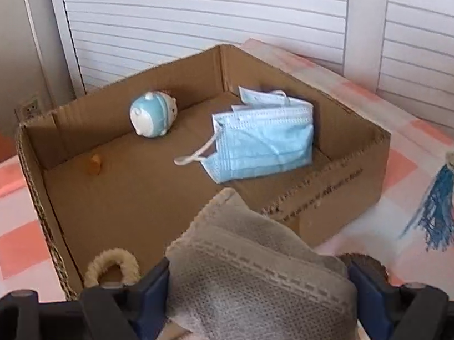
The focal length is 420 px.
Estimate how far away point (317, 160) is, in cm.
38.5
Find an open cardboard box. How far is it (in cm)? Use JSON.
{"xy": [328, 178], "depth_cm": 27.8}
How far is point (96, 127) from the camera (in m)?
0.413
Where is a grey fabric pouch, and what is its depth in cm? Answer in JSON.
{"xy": [265, 289], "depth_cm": 12.6}
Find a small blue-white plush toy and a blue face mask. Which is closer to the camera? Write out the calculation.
Small blue-white plush toy: at (154, 115), depth ≈ 40.2 cm
Blue face mask: at (265, 142), depth ≈ 35.9 cm
Compare the depths: 35.9 < 40.2
Answer: blue face mask
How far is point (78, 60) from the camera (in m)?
0.952
